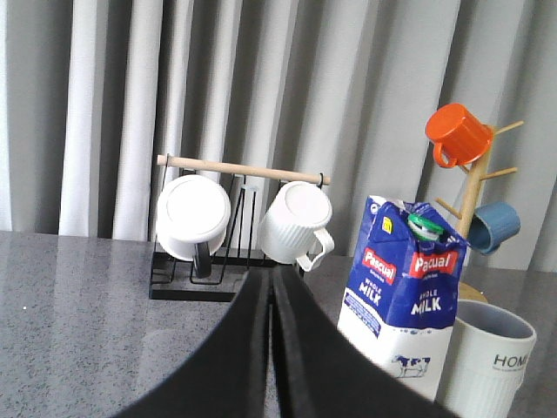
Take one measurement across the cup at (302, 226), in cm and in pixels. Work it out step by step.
Physical span ≈ 9.9 cm
Endpoints: (269, 207), (334, 246)
Span in the image = √((334 − 269)² + (246 − 207)²) = 76 px
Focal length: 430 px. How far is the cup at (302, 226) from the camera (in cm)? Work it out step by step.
Distance = focal length × physical span / span in the image = 430 × 9.9 / 76 = 56.0 cm
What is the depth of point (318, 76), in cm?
72.6
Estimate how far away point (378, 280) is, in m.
0.37
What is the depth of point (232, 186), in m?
0.74
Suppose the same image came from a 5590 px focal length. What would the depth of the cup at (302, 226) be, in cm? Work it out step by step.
Distance = focal length × physical span / span in the image = 5590 × 9.9 / 76 = 728.2 cm
